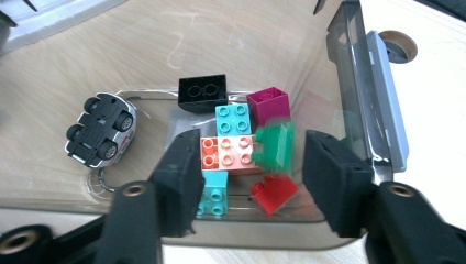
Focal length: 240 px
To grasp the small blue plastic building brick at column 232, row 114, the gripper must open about 31 mm.
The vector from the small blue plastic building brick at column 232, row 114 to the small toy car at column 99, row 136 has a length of 119 mm.
